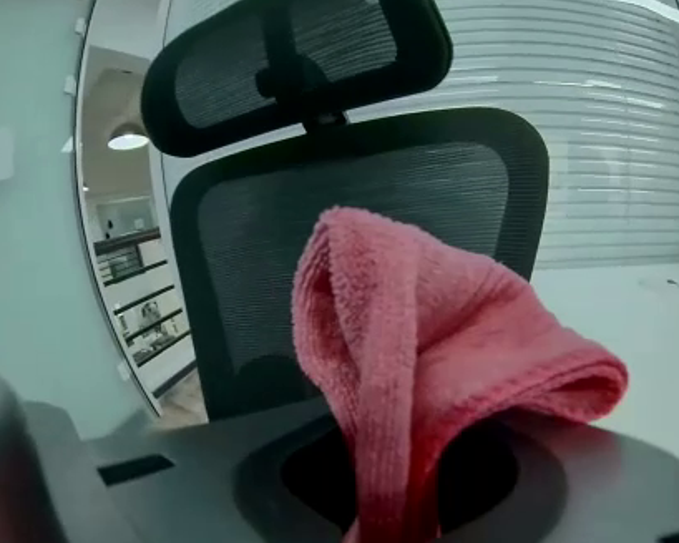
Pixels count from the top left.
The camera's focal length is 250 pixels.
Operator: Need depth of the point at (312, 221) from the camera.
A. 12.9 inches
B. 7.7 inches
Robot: A
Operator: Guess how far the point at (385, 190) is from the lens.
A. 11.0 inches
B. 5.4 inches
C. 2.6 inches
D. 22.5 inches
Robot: A
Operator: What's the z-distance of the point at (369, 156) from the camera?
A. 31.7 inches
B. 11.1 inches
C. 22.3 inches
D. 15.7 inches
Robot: B
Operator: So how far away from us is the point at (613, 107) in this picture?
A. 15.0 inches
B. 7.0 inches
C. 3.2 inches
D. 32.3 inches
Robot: B
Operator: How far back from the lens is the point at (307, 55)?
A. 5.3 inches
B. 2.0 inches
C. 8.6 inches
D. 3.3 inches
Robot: C
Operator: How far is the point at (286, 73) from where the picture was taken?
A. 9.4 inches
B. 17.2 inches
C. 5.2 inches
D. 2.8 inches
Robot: A
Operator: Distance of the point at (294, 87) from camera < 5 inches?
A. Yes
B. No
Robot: B
